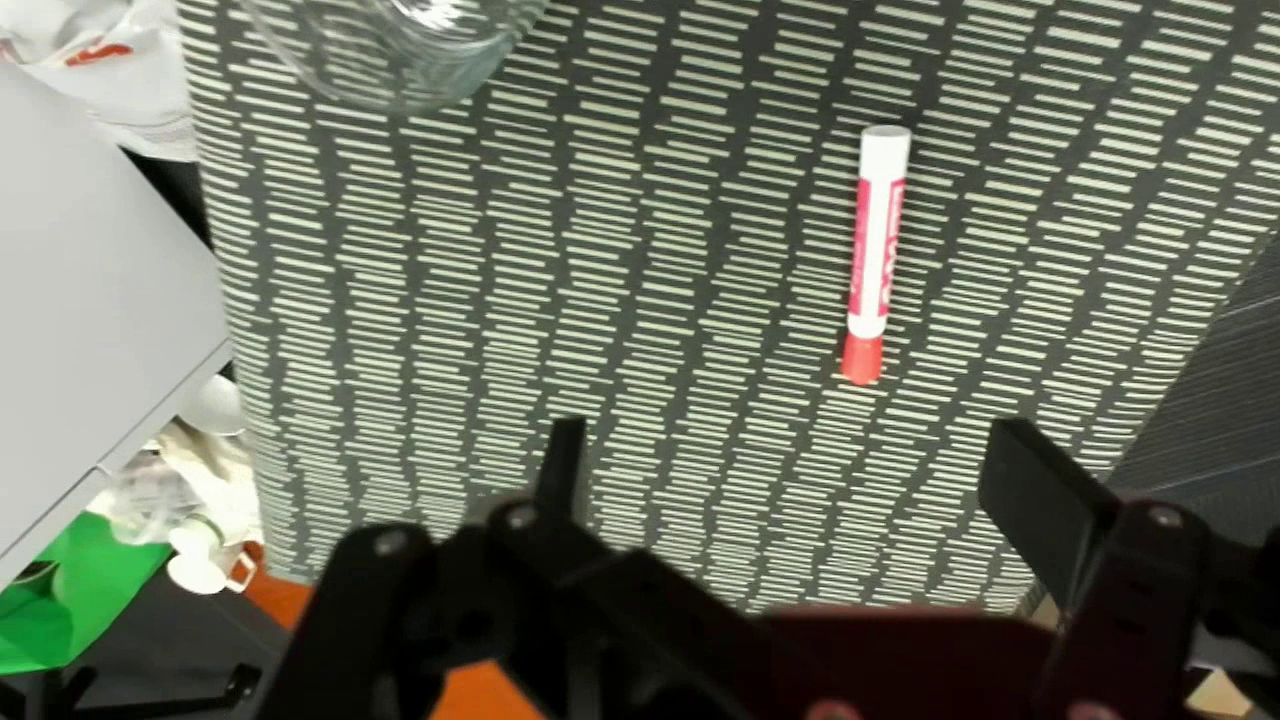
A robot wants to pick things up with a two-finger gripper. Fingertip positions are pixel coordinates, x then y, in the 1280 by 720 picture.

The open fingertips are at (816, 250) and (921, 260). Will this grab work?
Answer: Yes

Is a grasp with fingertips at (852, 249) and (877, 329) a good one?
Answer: No

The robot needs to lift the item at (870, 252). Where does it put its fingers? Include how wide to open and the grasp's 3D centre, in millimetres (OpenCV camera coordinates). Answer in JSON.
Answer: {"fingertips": [[825, 266], [911, 262]], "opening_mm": 38, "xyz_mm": [100, -44, 330]}

